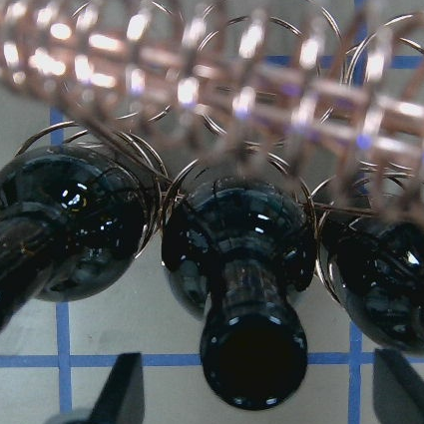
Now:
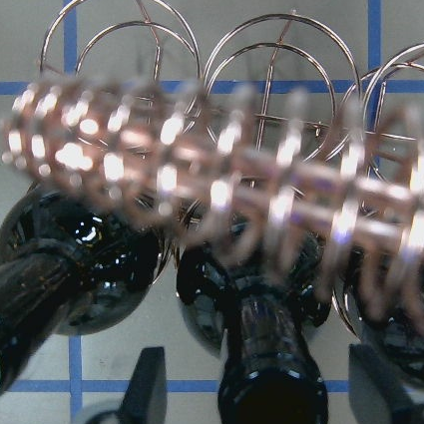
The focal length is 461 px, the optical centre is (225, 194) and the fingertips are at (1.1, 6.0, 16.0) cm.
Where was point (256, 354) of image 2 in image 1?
[237, 302]
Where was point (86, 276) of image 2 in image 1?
[71, 241]
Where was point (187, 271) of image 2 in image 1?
[171, 238]
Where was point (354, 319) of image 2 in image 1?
[338, 287]
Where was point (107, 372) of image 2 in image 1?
[95, 347]
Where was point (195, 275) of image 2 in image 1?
[179, 242]
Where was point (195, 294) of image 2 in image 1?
[180, 261]
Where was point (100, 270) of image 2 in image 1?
[85, 236]
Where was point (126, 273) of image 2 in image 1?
[111, 240]
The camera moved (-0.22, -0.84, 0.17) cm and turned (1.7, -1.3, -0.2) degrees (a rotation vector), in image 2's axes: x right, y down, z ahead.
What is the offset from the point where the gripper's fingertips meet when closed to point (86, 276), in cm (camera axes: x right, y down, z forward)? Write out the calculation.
Same point in image 1: (71, 241)
Lens distortion: small
With the camera's turn undone = (71, 241) rotated by (-1.7, 1.3, 0.2) degrees = (82, 254)
Parallax in y = 254 − 276 = -22 px
Pixels from centre = 254 − 194 = 60 px
Depth = (focal length × move down − pixels from centre × move ahead) / parallax = (461 × (-0.84) − 60 × 0.17) / (-22) = (-387.24 − 10.2) / (-22) = -397.44 / (-22) = 18.1 cm
Right of the camera = (x − centre x) × depth / focal length = (86 − 225) × 18.1 / 461 = -5.5 cm
Down from the camera = (y − centre y) × depth / focal length = (276 − 194) × 18.1 / 461 = 3.2 cm
From the fingertips = (right, down, depth) − fingertips = (-5.5, 3.2, 18.1) − (1.1, 6.0, 16.0) = (-6.6, -2.8, 2.1) cm
Between the fingers? no
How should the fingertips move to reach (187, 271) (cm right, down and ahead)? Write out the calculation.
Same point in image 1: (171, 238)
Lens distortion: small
With the camera's turn undone = (171, 238) rotated by (-1.7, 1.3, 0.2) degrees = (181, 252)
Parallax in y = 252 − 271 = -19 px
Pixels from centre = 252 − 194 = 58 px
Depth = (focal length × move down − pixels from centre × move ahead) / parallax = (461 × (-0.84) − 58 × 0.17) / (-19) = (-387.24 − 9.86) / (-19) = -397.1 / (-19) = 20.9 cm
Right of the camera = (x − centre x) × depth / focal length = (187 − 225) × 20.9 / 461 = -1.7 cm
Down from the camera = (y − centre y) × depth / focal length = (271 − 194) × 20.9 / 461 = 3.5 cm
From the fingertips = (right, down, depth) − fingertips = (-1.7, 3.5, 20.9) − (1.1, 6.0, 16.0) = (-2.8, -2.5, 4.9) cm
Between the fingers? no
